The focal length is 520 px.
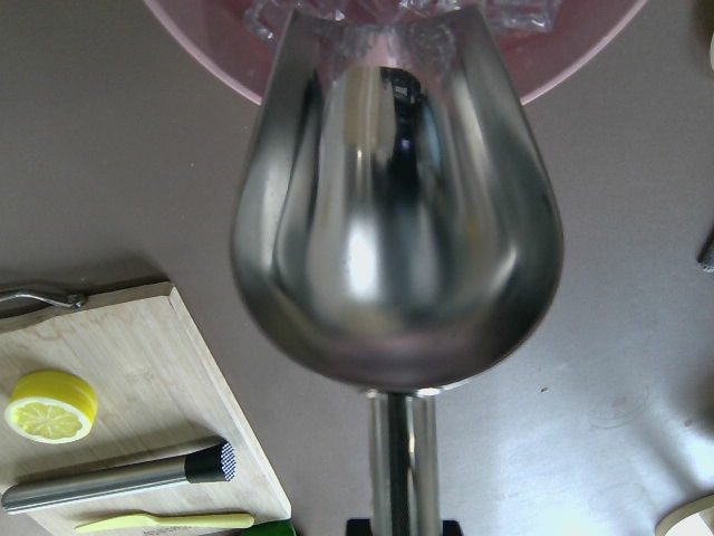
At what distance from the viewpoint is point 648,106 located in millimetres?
314

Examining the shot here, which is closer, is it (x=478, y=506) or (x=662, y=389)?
(x=662, y=389)

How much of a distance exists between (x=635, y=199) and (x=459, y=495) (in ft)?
1.280

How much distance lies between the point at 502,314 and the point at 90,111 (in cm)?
26.1

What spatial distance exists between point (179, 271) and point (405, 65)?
0.269 metres

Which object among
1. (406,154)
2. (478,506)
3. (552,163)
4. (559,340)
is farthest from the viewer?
(478,506)

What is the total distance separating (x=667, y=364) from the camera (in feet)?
1.557

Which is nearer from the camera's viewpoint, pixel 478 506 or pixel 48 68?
pixel 48 68

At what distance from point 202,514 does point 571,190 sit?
46.5 cm

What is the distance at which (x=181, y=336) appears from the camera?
372mm

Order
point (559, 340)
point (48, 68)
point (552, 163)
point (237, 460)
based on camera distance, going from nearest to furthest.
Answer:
1. point (48, 68)
2. point (552, 163)
3. point (559, 340)
4. point (237, 460)

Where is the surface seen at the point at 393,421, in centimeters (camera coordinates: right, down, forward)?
(0.8, 3.5, 11.5)

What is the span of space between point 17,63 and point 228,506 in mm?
436

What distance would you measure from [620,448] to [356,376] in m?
0.549

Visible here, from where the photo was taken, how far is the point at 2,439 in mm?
425

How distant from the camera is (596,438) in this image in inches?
21.27

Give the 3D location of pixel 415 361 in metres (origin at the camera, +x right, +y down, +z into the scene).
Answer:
(0.013, 0.022, 0.119)

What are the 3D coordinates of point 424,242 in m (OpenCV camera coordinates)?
(0.015, -0.005, 0.120)

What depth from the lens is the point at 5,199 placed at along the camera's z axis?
1.020 feet

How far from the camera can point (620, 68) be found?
0.977 ft

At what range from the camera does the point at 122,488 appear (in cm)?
44.1

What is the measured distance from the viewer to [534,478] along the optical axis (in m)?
0.579

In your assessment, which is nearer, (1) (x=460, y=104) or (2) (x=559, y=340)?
(1) (x=460, y=104)
